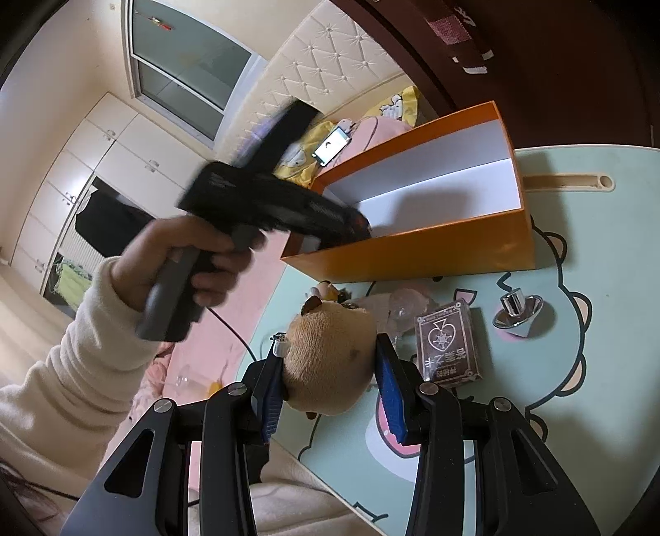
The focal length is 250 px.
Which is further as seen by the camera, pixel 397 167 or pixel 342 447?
pixel 397 167

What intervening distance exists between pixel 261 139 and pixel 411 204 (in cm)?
17.6

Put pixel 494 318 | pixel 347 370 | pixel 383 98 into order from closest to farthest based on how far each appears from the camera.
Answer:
1. pixel 347 370
2. pixel 494 318
3. pixel 383 98

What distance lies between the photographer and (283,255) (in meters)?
0.278

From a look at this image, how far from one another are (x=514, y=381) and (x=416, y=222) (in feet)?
0.578

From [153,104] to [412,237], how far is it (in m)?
2.443

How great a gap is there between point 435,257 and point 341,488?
0.660 feet

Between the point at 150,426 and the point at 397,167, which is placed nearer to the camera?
the point at 150,426

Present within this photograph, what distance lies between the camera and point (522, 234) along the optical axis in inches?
4.39

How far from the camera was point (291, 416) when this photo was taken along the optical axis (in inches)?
9.53

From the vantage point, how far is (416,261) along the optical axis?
185 millimetres

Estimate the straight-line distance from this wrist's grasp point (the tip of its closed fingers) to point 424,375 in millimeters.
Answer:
69

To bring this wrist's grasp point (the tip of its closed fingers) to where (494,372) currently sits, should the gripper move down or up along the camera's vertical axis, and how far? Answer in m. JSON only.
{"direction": "down", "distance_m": 0.025}

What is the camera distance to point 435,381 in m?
0.138

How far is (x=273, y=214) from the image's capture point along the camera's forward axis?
16.4cm

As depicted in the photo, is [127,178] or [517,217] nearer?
[517,217]

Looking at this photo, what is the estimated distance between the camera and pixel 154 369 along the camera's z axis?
4.061 feet

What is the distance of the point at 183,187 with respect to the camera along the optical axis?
6.003ft

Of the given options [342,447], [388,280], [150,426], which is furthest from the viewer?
[388,280]

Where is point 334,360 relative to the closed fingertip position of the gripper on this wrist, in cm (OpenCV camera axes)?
(0.1, -0.5, -3.7)

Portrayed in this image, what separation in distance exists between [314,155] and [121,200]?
1829 millimetres

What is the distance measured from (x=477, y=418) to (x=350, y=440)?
15.3 centimetres

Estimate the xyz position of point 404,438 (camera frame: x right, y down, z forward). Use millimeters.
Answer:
(23, 48, 62)

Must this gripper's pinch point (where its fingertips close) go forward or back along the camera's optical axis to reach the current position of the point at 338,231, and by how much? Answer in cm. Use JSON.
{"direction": "forward", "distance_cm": 7.2}

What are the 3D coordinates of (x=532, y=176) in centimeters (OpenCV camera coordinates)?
(18.3, -9.0, 15.6)

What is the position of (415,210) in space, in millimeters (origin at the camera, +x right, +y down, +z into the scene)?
(92, -70, 250)

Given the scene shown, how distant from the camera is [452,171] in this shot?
0.739 ft
